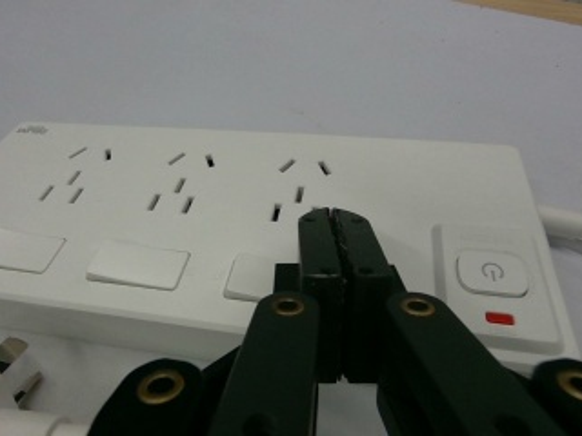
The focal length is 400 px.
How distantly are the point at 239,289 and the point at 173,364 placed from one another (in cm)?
4.9

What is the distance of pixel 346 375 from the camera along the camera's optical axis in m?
0.081

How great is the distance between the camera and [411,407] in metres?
0.066

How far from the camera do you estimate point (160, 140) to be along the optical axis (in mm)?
161

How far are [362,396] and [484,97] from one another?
0.169m

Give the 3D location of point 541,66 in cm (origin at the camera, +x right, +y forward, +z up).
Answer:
(14.2, 22.1, 8.6)

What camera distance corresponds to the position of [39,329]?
13.0cm

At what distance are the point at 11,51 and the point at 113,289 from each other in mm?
273

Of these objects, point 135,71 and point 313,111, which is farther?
point 135,71

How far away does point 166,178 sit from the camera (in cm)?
14.6

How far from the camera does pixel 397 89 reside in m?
0.216

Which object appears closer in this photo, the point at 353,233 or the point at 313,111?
the point at 353,233

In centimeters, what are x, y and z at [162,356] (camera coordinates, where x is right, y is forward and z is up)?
(-4.0, 12.2, -4.3)

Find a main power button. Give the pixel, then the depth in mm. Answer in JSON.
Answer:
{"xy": [490, 269], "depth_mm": 106}

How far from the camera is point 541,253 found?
0.111 m

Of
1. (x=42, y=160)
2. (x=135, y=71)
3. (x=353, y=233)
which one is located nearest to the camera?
(x=353, y=233)

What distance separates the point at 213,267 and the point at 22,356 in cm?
6.7

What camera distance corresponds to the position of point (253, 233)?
12.5cm
